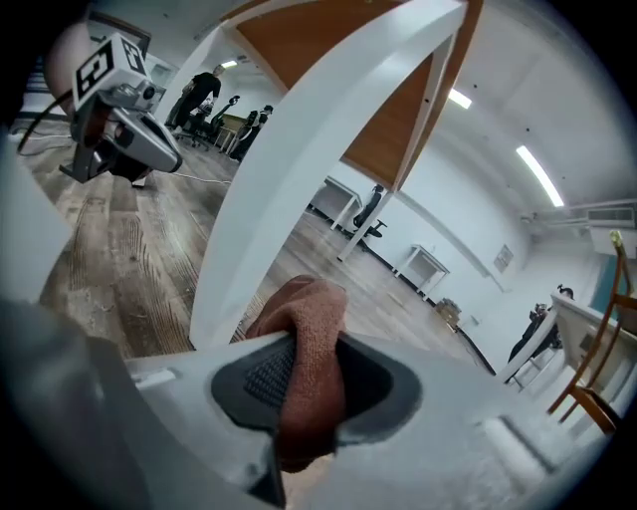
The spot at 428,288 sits 2.82 meters from the camera.
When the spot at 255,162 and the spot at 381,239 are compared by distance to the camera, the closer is the spot at 255,162.
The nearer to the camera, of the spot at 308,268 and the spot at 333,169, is the spot at 308,268.
